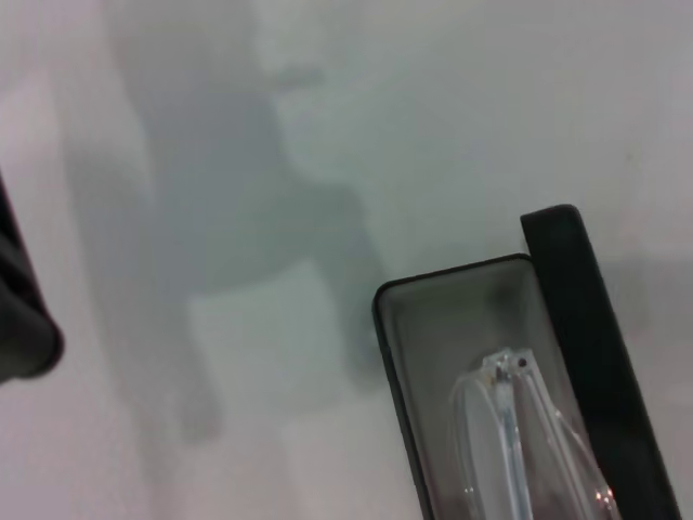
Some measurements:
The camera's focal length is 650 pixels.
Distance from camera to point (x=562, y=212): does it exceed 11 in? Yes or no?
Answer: no
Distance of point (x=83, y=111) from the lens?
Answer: 10.3 in
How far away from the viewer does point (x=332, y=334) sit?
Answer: 9.7 in
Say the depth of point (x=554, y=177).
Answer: 10.7 in
